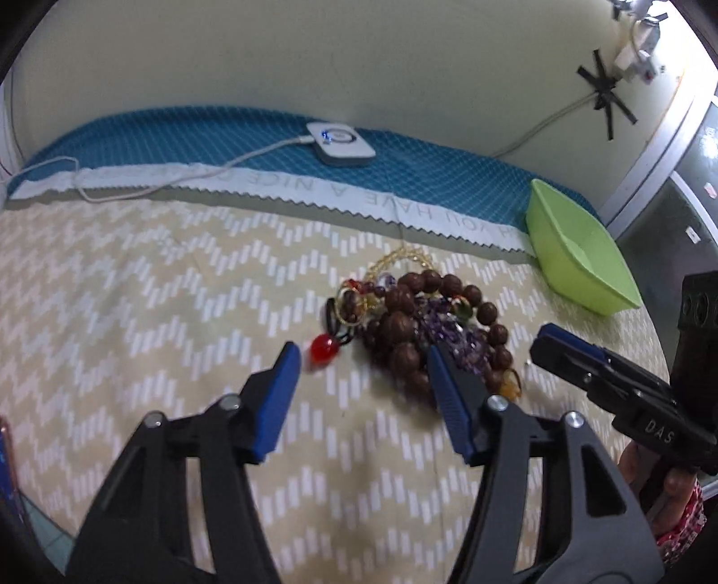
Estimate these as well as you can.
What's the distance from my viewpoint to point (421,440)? 13.5 centimetres
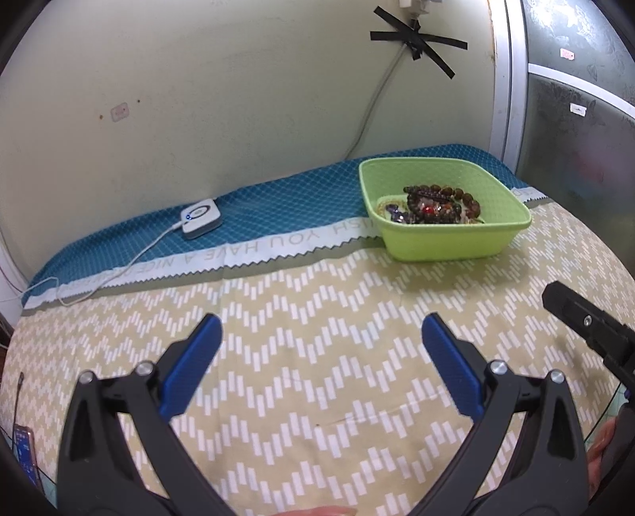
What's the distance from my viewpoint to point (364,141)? 39.5 centimetres
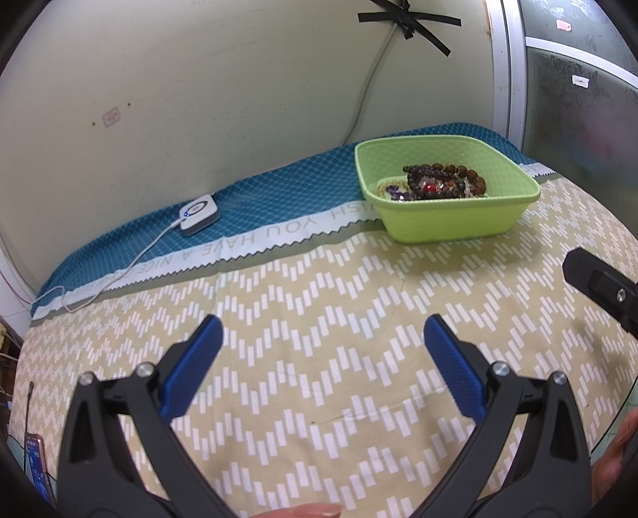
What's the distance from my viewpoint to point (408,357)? 13.5 centimetres
